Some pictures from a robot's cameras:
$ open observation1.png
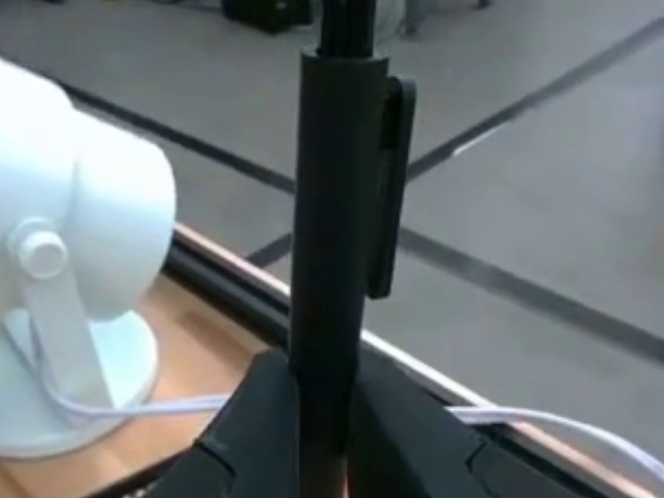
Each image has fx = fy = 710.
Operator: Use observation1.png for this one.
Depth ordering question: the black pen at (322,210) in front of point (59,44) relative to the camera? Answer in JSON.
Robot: {"answer": true}
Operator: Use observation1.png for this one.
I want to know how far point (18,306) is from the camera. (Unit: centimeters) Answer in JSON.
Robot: {"answer_cm": 27.2}
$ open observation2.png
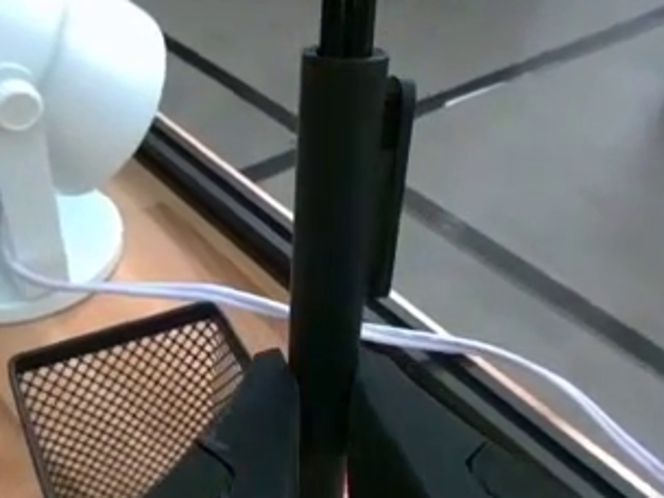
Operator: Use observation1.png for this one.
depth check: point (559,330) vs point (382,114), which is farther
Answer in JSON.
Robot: {"answer": "point (559,330)"}
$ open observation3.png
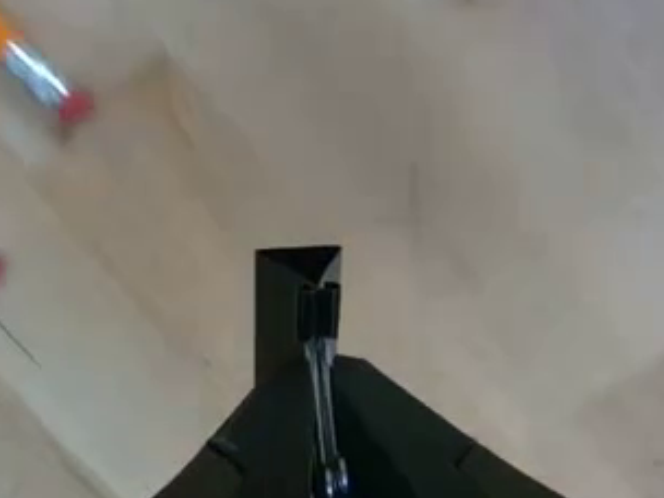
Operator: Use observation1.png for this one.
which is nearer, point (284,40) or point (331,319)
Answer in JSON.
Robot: {"answer": "point (331,319)"}
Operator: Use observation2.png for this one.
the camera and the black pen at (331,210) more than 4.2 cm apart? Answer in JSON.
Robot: {"answer": true}
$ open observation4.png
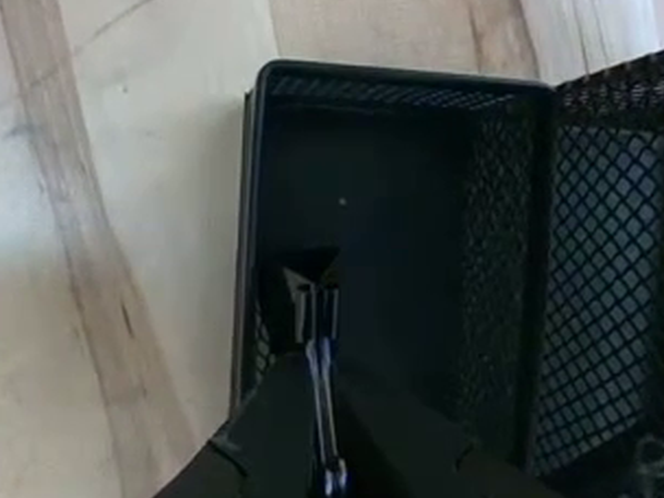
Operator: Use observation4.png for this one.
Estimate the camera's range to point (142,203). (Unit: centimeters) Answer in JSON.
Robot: {"answer_cm": 15.2}
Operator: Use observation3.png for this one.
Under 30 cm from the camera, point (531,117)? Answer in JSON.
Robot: {"answer": true}
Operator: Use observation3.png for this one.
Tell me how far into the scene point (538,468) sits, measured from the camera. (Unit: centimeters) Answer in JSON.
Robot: {"answer_cm": 17.2}
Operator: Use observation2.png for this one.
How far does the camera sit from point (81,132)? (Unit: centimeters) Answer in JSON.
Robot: {"answer_cm": 26.5}
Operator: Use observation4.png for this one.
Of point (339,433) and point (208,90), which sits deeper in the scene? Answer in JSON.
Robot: {"answer": "point (208,90)"}
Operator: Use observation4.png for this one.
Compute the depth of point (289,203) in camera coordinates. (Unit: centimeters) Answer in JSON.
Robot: {"answer_cm": 15.7}
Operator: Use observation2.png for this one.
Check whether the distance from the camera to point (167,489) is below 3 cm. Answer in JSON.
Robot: {"answer": false}
